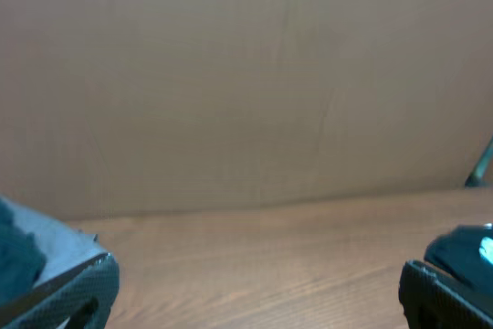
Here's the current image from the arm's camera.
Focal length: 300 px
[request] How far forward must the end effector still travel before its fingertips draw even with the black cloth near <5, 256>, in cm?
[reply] 21.5
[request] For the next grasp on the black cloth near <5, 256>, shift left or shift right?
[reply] left
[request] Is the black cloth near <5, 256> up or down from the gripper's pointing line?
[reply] down
